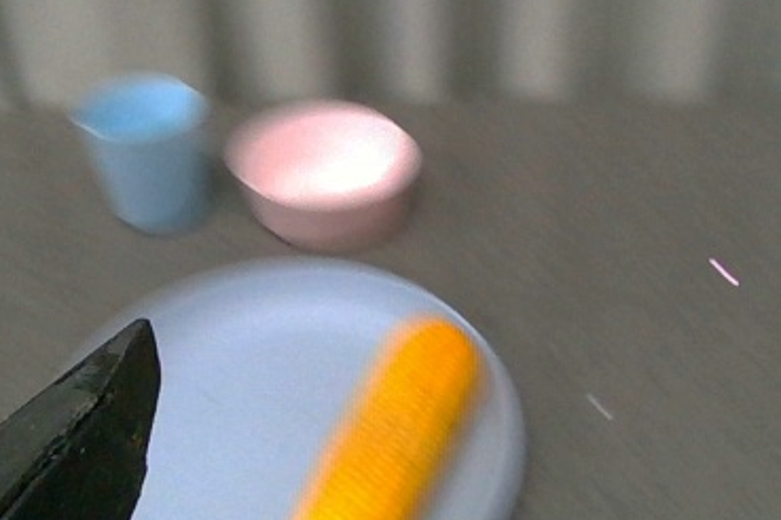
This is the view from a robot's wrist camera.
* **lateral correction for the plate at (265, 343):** left by 9.6 cm
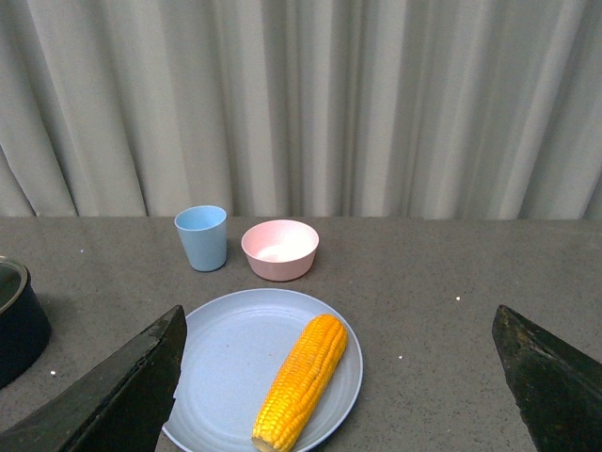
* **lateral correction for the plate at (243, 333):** left by 8.1 cm
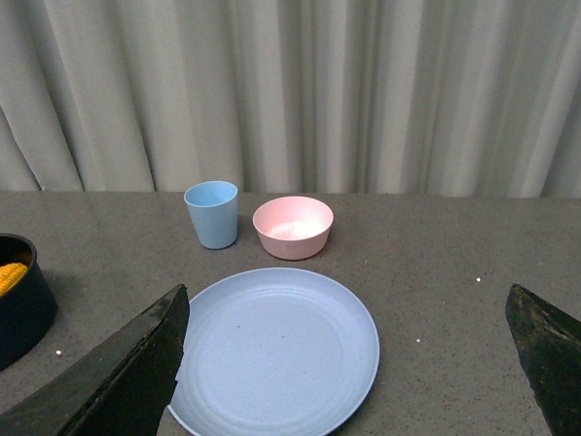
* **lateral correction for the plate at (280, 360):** left by 3.7 cm
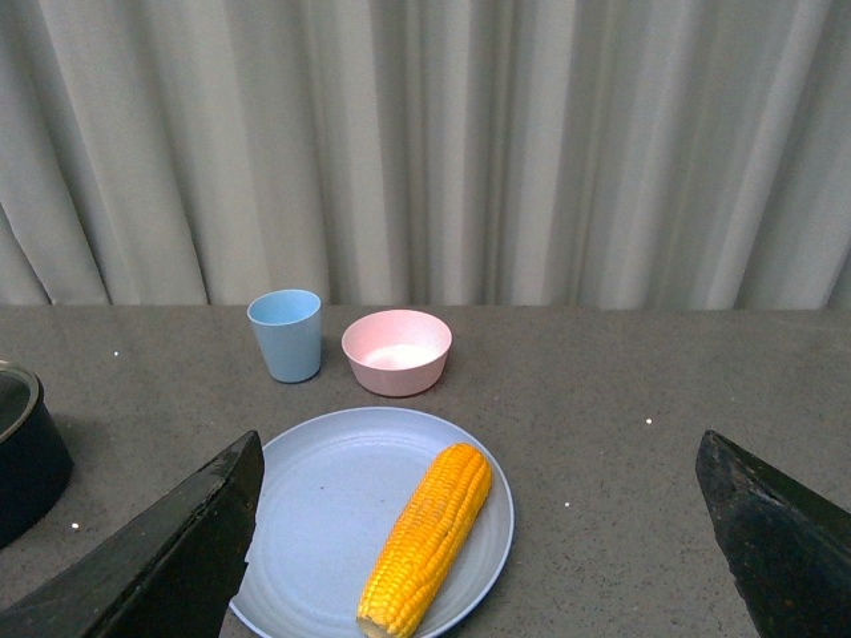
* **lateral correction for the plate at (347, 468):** left by 7.8 cm
